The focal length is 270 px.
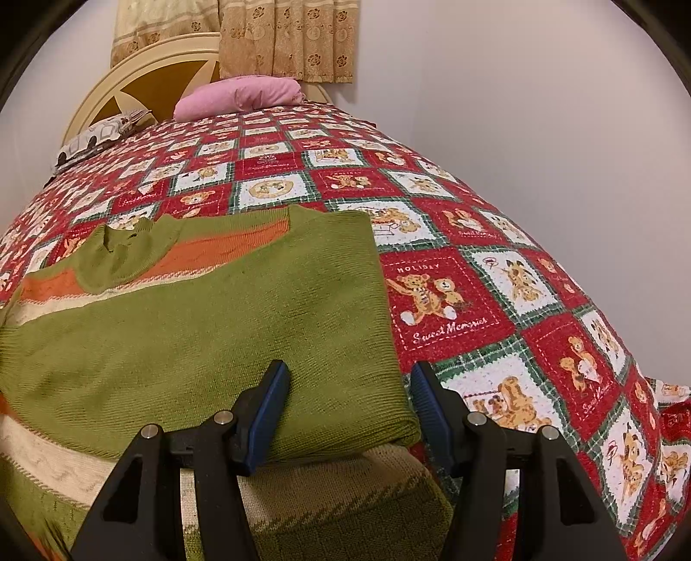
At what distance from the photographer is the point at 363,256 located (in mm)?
155

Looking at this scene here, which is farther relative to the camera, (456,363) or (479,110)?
(479,110)

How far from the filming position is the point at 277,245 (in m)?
0.163

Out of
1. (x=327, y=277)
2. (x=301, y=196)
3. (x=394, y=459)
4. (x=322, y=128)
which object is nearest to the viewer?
(x=394, y=459)

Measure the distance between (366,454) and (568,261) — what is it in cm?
117.9

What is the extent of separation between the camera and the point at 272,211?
21.2cm

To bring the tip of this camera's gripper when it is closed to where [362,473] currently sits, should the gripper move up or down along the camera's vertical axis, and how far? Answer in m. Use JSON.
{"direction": "down", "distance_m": 0.026}

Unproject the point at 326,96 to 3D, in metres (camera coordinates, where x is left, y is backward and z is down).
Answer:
(0.122, -1.174, -1.130)

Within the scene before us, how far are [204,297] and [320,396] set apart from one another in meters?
0.093

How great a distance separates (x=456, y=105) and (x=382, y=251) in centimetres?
149.7

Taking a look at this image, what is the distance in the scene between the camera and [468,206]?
0.291 meters

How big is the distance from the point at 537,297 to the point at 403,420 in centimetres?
17.0

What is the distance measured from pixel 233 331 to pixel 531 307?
20.2cm

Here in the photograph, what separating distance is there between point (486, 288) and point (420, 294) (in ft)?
0.186

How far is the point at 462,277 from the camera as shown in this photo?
180 millimetres

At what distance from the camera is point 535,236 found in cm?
94.6

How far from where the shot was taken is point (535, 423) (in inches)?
4.00

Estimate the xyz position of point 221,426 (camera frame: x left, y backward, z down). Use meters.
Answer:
(0.039, -0.067, 0.040)

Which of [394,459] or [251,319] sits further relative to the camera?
[251,319]

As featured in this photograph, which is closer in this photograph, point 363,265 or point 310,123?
point 363,265

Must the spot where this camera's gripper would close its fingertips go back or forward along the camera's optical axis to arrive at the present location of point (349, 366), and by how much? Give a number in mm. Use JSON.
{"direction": "back", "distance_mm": 22}

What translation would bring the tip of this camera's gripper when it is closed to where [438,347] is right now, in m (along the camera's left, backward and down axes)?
(-0.048, -0.007, -0.009)

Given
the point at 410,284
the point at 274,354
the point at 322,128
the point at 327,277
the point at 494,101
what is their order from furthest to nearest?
the point at 494,101
the point at 322,128
the point at 410,284
the point at 327,277
the point at 274,354

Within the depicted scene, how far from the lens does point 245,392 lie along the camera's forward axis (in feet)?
0.281

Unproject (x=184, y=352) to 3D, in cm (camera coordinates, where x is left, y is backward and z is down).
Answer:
(8.2, -11.2, 2.8)

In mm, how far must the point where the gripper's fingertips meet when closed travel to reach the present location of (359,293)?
39

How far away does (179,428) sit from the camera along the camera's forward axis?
8.4 centimetres
